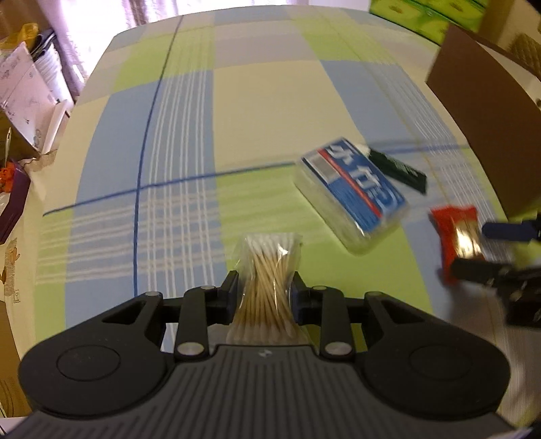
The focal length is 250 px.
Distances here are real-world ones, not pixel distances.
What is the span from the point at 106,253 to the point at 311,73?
298 millimetres

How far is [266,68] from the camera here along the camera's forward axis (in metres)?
0.278

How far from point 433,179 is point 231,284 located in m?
0.218

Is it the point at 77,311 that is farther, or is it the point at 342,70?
the point at 342,70

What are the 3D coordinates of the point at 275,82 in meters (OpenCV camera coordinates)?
(0.009, -0.159, 0.265)

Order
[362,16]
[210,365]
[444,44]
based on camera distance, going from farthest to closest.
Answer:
[362,16]
[444,44]
[210,365]

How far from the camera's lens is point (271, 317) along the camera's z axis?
12.7cm

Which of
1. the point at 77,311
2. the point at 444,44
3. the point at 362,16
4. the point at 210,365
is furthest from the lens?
the point at 362,16

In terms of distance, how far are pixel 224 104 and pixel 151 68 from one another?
153mm

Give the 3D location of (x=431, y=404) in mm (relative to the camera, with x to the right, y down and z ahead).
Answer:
(36, 41, 34)

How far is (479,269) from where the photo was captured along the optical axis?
12.5 cm

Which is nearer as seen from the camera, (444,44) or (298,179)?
(298,179)

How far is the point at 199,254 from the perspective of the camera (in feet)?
0.582

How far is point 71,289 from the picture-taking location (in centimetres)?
15.8

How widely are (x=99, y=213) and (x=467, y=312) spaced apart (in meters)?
0.332

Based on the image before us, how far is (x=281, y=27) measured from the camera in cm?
34.1

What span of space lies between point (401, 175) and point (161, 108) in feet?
0.836

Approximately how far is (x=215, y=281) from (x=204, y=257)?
0.79 inches

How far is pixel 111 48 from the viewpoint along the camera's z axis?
0.327 meters

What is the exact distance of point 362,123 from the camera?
0.240 metres

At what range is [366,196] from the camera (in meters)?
0.169

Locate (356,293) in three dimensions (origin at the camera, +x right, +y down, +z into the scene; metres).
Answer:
(0.063, 0.053, 0.166)

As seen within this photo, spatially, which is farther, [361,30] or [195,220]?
[361,30]
